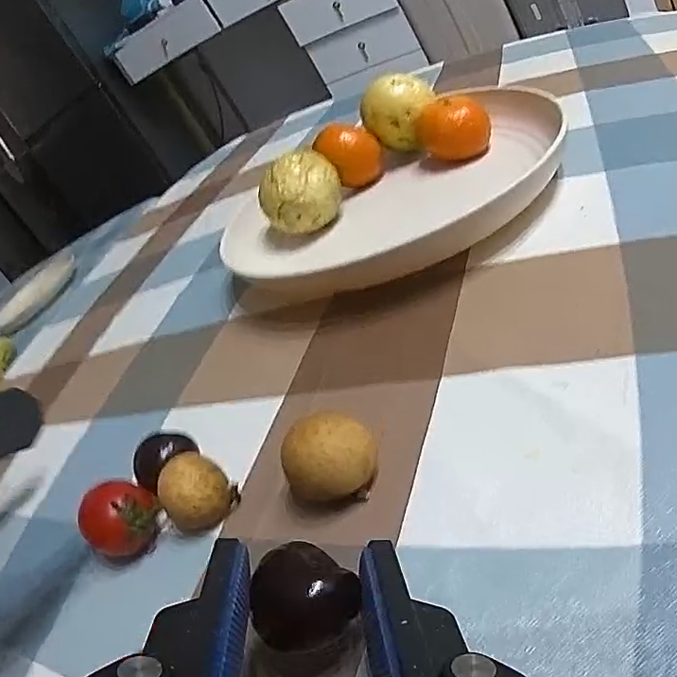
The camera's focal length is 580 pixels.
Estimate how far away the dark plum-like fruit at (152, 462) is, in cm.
23.0
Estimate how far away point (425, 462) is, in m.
0.176
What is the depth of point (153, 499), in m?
0.214
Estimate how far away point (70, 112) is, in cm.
199.9
